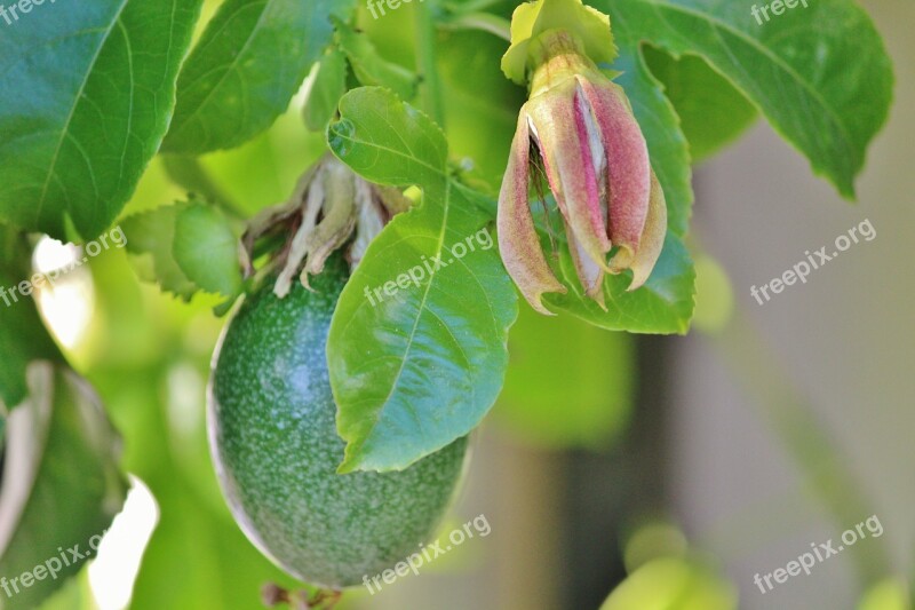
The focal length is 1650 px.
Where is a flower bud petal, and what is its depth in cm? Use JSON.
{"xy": [522, 226], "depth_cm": 26.4}
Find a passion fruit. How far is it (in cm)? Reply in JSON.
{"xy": [309, 449], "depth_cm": 30.1}
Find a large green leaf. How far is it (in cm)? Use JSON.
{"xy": [420, 321], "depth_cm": 27.8}
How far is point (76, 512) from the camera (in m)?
0.352
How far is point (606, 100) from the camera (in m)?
0.264
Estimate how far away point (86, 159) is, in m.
0.295
